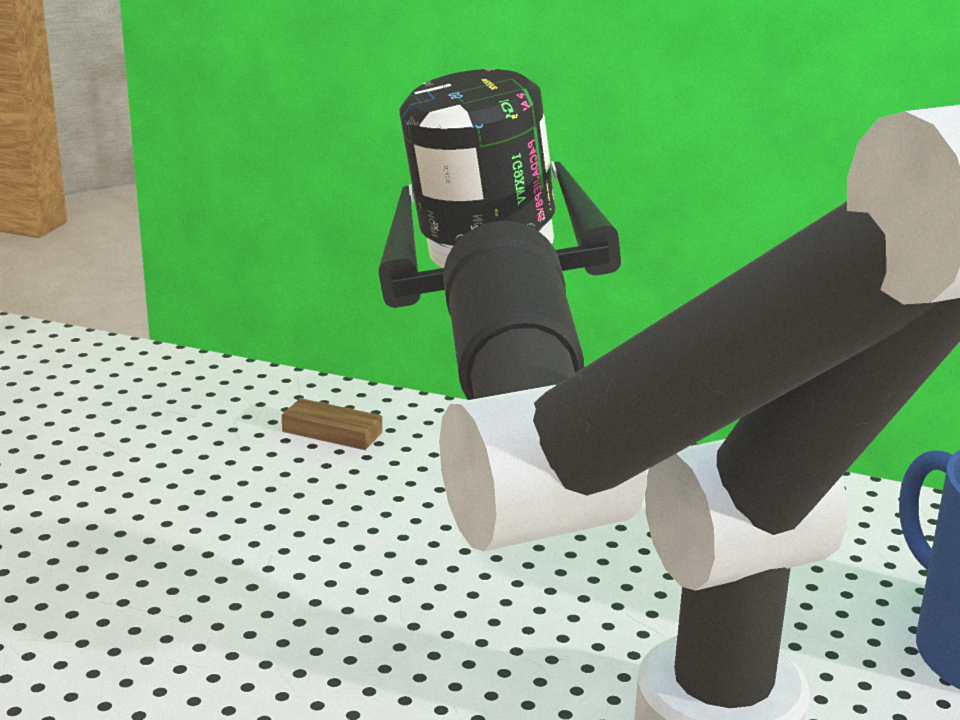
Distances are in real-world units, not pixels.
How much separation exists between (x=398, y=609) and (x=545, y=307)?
203 mm

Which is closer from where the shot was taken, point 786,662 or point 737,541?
point 737,541

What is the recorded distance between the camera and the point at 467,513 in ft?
1.861

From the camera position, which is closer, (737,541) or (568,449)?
(568,449)

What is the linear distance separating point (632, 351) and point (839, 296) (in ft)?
0.278

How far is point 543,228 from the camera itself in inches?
32.93

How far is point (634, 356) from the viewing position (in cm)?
51.7

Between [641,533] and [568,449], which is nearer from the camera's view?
[568,449]

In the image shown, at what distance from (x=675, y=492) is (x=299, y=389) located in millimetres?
417

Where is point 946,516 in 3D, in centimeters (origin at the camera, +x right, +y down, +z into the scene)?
(21.8, 7.3, 69.0)

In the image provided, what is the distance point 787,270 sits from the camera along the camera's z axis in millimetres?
473

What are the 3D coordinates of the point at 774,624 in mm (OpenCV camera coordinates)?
(124, 111, 621)

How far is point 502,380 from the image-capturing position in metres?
0.592

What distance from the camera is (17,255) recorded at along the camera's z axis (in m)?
2.945

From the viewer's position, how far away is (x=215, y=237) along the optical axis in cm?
128.5

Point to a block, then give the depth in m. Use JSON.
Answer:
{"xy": [332, 423], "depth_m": 0.898}

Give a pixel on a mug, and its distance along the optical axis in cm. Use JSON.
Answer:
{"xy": [943, 562], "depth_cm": 69.5}

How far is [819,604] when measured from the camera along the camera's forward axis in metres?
0.762

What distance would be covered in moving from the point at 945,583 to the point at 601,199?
1.704 ft
